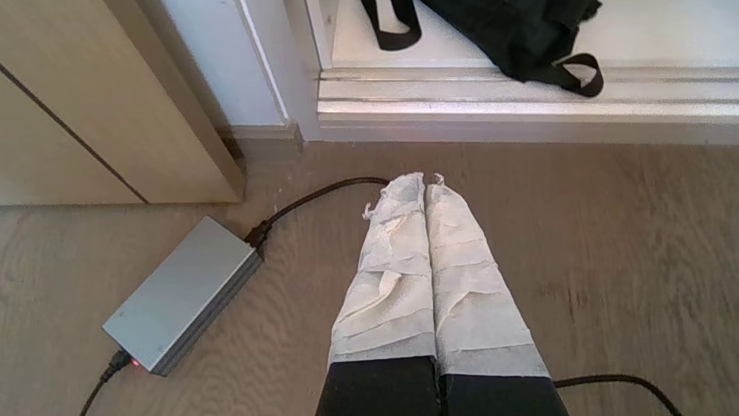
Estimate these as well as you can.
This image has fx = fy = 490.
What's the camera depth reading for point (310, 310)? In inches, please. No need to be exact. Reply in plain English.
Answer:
The distance from the camera to point (310, 310) is 29in.
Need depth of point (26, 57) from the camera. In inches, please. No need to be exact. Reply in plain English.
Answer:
As far as I can tell, point (26, 57) is 20in from the camera.
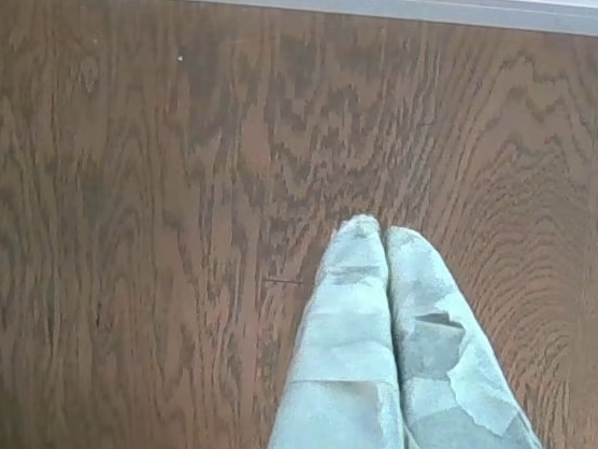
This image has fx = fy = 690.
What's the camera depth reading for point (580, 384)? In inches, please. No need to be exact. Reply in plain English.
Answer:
The distance from the camera to point (580, 384) is 22in.
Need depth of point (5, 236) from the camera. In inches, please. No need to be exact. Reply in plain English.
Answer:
As far as I can tell, point (5, 236) is 23in from the camera.
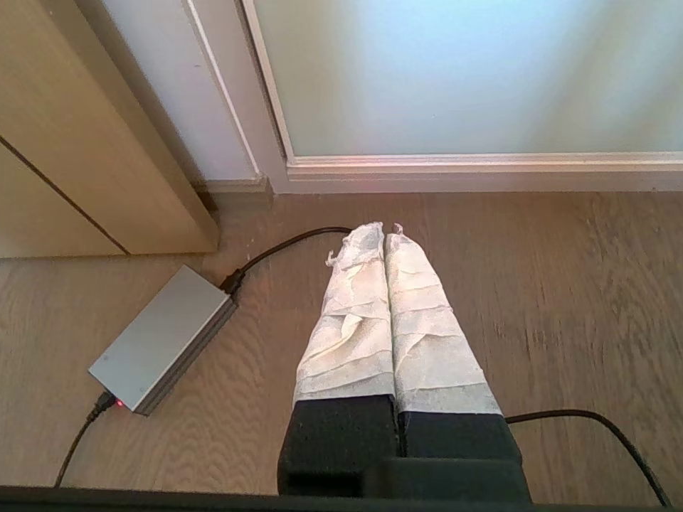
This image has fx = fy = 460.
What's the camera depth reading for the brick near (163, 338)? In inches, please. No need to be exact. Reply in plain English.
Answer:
The distance from the camera to the brick near (163, 338) is 27in.
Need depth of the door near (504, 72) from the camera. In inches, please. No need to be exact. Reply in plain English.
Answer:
As far as I can tell, the door near (504, 72) is 24in from the camera.
